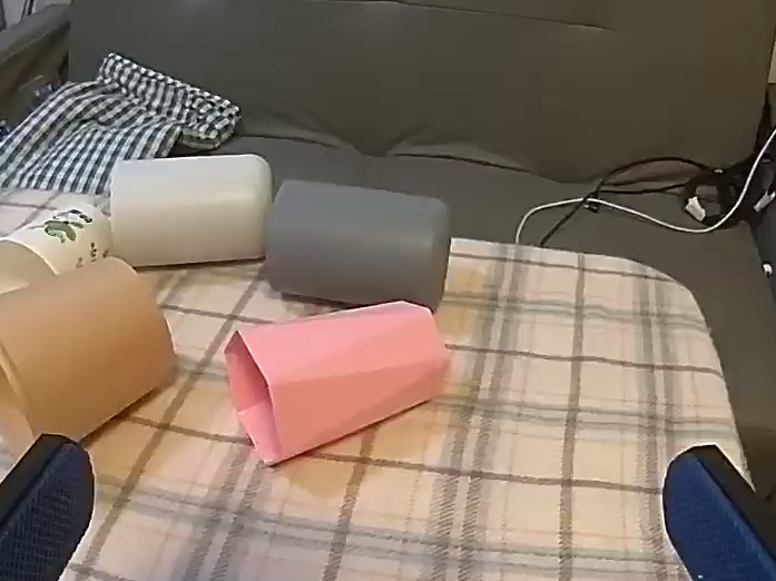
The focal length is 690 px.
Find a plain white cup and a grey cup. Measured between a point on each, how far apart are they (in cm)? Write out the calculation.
Plain white cup: pixel (190, 195), depth ≈ 41.3 cm
Grey cup: pixel (357, 242), depth ≈ 38.4 cm
Offset across the image ≈ 10.9 cm
Depth offset = 41.3 − 38.4 = 2.9 cm
Total distance = √(offset across the image² + depth offset²) = √(10.9² + 2.9²) = 11.3 cm
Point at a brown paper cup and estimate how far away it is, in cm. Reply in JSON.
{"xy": [66, 351], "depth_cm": 27.9}
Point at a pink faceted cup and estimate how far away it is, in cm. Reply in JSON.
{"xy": [339, 378], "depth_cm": 29.9}
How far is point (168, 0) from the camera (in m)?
1.020
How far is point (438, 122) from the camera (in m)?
1.001
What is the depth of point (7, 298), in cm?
28.3
